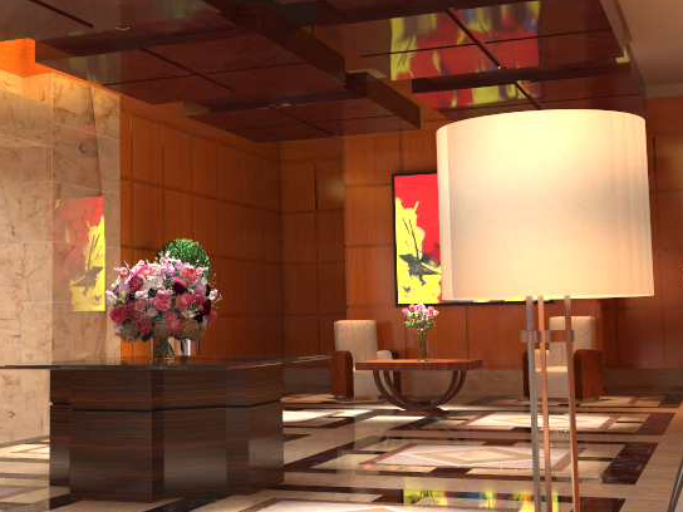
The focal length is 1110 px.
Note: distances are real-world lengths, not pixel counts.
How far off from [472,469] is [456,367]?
3.94 meters

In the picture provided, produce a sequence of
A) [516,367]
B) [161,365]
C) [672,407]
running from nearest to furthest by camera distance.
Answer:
[161,365] → [672,407] → [516,367]

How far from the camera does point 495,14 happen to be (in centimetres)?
855

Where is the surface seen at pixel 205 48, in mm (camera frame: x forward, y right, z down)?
(9312, -1154, -1761)

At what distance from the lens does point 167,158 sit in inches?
548

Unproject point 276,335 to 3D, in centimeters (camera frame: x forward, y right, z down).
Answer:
(1713, -100, 122)

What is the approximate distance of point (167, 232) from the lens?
45.4 feet

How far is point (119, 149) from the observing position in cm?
1215

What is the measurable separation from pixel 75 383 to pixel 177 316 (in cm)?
73

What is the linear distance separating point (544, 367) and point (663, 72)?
46.0 feet

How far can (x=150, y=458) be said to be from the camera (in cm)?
602

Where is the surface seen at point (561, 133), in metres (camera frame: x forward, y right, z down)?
(1.68, 0.33, -0.18)

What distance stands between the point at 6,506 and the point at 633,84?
7816 millimetres

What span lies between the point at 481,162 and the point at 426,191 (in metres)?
12.8

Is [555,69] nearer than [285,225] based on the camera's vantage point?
Yes

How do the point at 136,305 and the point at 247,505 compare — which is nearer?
the point at 247,505

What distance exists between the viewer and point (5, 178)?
36.3 feet

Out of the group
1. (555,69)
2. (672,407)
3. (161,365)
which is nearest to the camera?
(161,365)

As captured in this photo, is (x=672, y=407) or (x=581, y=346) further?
(x=581, y=346)

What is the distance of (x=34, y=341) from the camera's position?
35.6 ft

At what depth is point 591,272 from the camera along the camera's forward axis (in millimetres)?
1676

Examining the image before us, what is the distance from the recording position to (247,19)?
8.97m

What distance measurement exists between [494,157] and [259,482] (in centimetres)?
495
